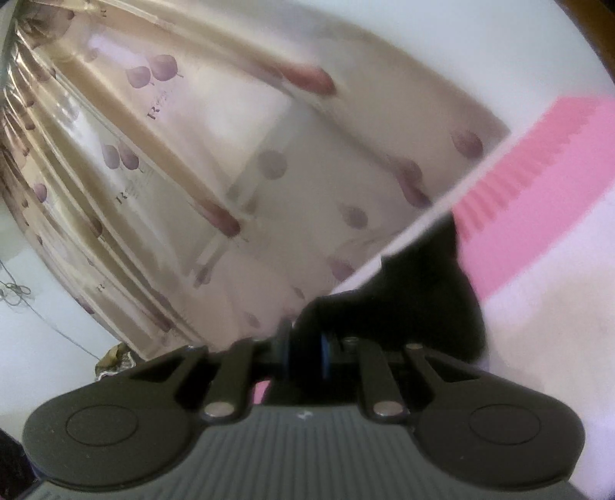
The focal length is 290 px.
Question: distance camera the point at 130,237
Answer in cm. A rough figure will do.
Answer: 87 centimetres

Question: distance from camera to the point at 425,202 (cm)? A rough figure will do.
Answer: 59 centimetres

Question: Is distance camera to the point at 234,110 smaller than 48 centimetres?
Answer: nope

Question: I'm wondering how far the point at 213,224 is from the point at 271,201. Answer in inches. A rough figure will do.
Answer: 6 inches

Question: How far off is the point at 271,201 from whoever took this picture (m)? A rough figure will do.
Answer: 0.71 metres

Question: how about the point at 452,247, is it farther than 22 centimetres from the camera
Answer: yep

